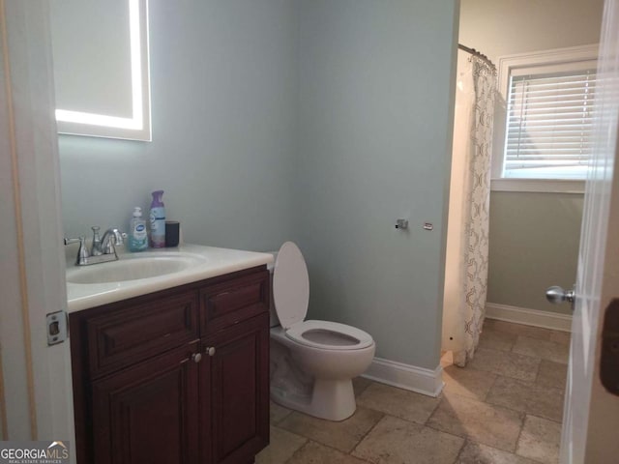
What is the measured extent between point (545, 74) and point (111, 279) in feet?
11.6

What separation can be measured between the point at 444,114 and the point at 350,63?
0.68 metres

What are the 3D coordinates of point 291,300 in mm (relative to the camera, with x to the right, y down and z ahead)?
(-100, 380, 2275)

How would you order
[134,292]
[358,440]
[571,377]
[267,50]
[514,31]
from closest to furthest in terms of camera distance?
[571,377] → [134,292] → [358,440] → [267,50] → [514,31]

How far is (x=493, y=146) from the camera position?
140 inches

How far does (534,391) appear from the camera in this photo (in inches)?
96.7

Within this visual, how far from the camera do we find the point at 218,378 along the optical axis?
4.87ft

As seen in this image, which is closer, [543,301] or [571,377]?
[571,377]

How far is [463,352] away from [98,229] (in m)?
2.32

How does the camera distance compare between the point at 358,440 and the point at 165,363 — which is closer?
the point at 165,363

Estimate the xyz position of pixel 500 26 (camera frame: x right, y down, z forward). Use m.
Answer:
(1.58, -1.70, 3.39)

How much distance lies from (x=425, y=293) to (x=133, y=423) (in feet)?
5.51

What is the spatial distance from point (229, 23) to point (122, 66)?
0.70 metres

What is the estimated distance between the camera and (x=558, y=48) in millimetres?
3215

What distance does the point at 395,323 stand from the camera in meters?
2.49

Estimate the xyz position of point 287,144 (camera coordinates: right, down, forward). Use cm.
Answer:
(-14, -56, 262)

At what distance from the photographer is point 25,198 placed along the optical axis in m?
0.60

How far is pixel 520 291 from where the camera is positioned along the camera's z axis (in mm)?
3580

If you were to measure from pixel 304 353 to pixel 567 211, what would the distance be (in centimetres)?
259

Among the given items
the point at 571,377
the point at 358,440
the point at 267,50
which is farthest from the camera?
the point at 267,50

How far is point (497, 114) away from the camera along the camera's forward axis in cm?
352

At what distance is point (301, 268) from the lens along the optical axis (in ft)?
7.68

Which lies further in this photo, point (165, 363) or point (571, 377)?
point (165, 363)
